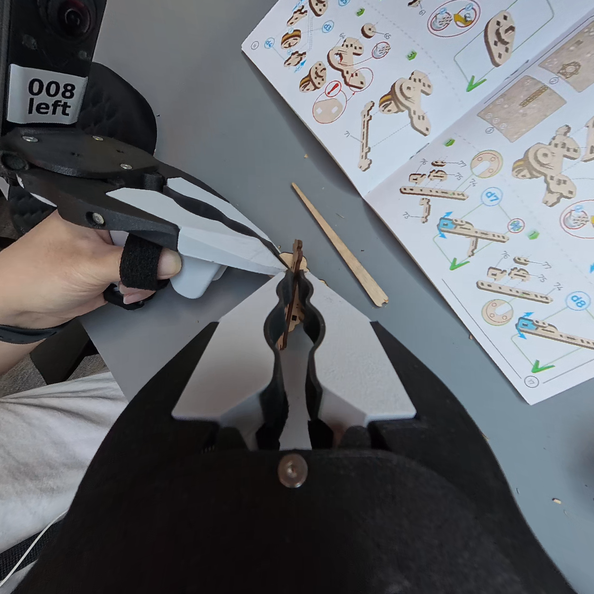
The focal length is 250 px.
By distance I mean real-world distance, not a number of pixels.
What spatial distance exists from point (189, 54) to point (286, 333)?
0.240m

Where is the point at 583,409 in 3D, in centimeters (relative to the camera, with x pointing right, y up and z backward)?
(15.1, -5.9, -13.1)

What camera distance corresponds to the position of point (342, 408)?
2.61 inches

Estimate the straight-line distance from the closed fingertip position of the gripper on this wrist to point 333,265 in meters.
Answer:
0.033

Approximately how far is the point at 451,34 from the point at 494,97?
0.041 m

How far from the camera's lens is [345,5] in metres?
0.160

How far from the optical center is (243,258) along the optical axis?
0.470 ft

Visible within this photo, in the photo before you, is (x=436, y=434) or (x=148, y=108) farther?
(x=148, y=108)

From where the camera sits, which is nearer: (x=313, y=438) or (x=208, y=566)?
(x=208, y=566)

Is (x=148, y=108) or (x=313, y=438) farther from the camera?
(x=148, y=108)

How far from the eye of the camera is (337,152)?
0.515ft

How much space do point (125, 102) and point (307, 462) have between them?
0.933 ft

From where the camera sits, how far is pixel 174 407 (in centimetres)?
6.6

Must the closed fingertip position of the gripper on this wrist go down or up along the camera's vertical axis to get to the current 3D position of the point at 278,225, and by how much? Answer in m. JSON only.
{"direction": "up", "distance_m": 0.039}

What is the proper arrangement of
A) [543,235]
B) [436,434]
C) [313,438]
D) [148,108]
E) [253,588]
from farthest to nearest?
[148,108]
[313,438]
[543,235]
[436,434]
[253,588]

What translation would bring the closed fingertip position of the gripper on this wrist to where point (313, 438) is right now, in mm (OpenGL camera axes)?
(13, -113, -24)

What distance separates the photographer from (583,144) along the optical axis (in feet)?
0.410

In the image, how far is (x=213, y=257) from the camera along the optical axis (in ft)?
0.463

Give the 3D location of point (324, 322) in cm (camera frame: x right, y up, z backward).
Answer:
(1.1, -1.0, -9.6)

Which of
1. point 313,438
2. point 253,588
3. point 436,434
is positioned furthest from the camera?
point 313,438

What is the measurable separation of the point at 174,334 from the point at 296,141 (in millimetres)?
182

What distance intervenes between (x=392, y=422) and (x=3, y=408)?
0.338m

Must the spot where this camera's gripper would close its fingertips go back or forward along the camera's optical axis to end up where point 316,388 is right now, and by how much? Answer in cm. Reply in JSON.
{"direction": "back", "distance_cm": 8.2}

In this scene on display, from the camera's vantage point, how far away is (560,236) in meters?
0.130

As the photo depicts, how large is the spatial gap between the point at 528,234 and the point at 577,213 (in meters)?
0.022

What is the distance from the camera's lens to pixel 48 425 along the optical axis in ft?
0.746

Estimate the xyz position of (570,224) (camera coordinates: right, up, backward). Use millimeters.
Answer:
(142, 37, -129)
